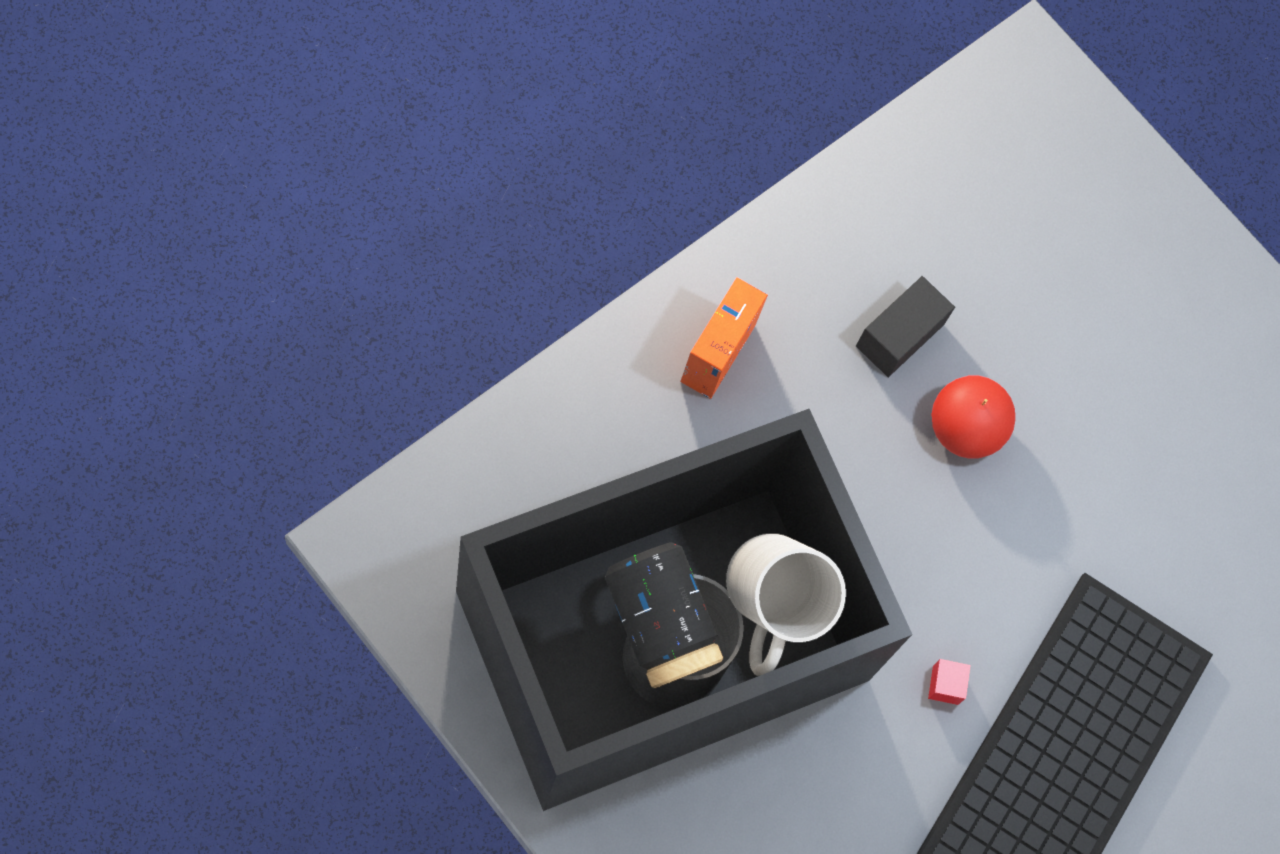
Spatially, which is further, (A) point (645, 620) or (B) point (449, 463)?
(B) point (449, 463)

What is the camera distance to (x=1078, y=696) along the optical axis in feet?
6.125

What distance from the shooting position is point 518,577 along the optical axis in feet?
6.038

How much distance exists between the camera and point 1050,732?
6.093 feet

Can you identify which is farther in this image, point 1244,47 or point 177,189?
point 1244,47

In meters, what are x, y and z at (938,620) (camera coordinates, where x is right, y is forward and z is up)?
(0.258, 1.894, -0.167)

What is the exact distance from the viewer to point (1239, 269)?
2033 millimetres

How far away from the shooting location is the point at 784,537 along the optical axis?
1742mm

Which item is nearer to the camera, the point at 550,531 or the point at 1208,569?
the point at 550,531

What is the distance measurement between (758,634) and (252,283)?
1.090 m

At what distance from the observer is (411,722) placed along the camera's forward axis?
2463 mm

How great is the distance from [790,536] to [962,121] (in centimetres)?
44.7

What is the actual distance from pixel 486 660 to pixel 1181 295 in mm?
729

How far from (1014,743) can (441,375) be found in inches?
38.93

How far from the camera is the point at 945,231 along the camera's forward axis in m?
2.016

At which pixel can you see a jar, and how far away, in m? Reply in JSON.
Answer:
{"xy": [663, 613], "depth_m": 1.679}

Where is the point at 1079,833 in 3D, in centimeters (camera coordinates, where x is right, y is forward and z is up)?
(36.7, 182.9, -33.9)

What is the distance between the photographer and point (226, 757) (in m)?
2.430
